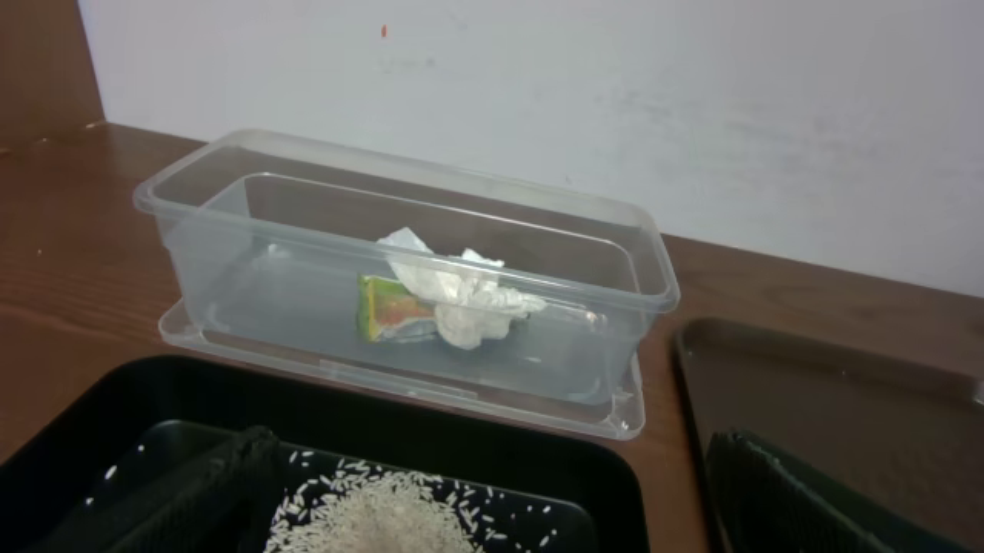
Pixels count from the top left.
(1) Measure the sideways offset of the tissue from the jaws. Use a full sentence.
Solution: The horizontal offset in the image from the tool tip to the tissue is 0.9 centimeters left.
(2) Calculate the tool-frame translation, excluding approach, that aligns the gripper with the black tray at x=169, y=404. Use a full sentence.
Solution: Aligning the claw with the black tray at x=169, y=404 in the end effector's frame takes 18.0 centimeters left and 11.2 centimeters down.
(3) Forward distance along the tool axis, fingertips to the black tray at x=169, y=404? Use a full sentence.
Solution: In the pointing direction, the distance still to close between the jaws and the black tray at x=169, y=404 is 14.3 centimeters.
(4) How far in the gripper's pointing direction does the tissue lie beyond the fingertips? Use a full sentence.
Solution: Measured along the approach axis, the fingertips are short of the tissue by 19.0 centimeters.
